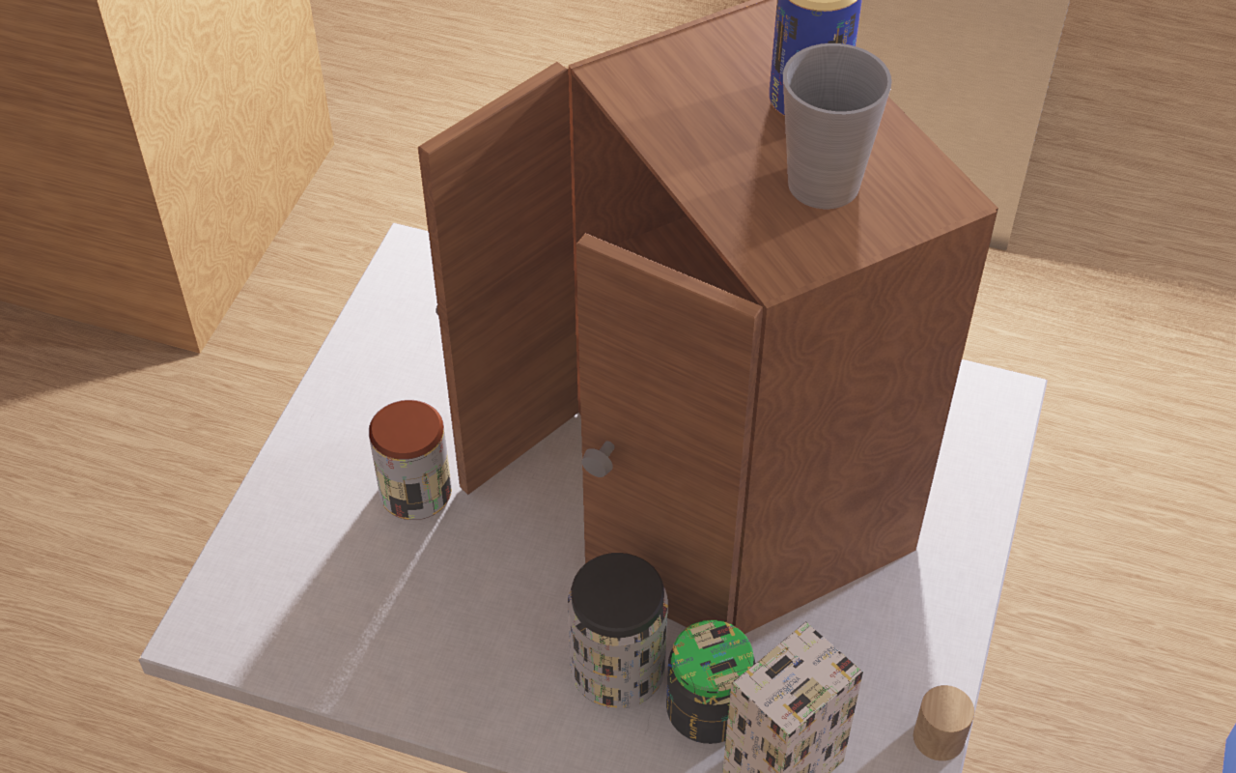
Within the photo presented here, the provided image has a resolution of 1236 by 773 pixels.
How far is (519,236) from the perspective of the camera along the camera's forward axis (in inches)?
60.36

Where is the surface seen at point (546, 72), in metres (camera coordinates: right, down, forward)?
(-0.061, -0.265, 1.437)

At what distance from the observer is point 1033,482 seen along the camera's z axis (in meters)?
2.522

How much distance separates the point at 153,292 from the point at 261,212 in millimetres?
258

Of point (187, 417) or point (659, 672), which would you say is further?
point (187, 417)

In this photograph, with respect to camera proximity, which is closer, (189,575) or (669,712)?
(669,712)

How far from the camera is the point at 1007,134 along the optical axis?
8.663 ft

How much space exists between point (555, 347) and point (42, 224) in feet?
3.936

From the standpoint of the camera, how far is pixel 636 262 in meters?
1.295

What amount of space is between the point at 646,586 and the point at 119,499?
125.8cm

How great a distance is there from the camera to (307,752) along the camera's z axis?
7.353 feet

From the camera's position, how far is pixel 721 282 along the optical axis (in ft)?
5.250

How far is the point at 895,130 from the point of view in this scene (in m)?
1.390

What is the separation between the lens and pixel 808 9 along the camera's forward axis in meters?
1.304

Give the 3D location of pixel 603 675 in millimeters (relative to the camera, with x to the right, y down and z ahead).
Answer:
(-13, 261, 1530)

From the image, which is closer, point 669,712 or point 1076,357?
point 669,712

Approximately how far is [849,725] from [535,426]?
467 millimetres
